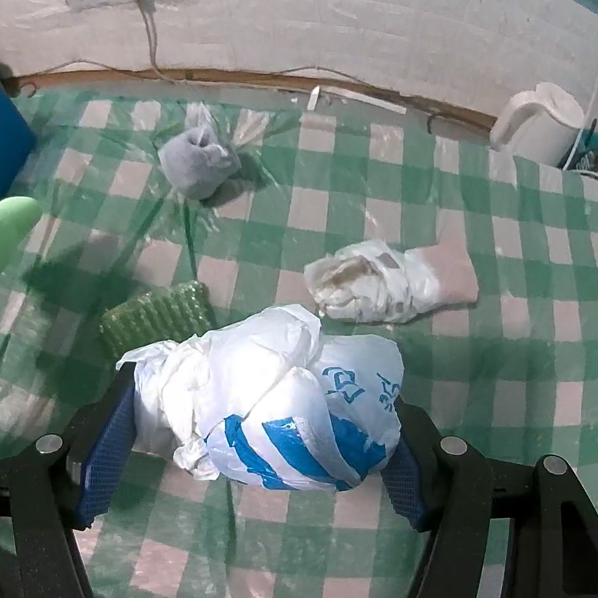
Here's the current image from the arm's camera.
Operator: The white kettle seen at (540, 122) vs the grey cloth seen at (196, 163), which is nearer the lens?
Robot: The grey cloth.
